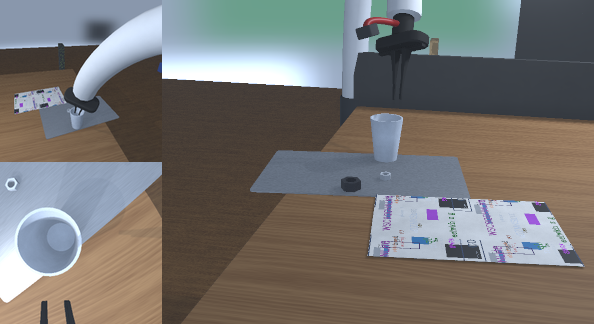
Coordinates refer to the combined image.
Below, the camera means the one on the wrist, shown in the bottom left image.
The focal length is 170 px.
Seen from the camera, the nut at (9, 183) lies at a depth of twenty-four centimetres.
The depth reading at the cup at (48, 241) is twenty-five centimetres.
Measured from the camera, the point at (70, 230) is twenty-four centimetres away.
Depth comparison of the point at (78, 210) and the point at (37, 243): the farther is the point at (78, 210).
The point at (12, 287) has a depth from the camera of twenty-six centimetres.
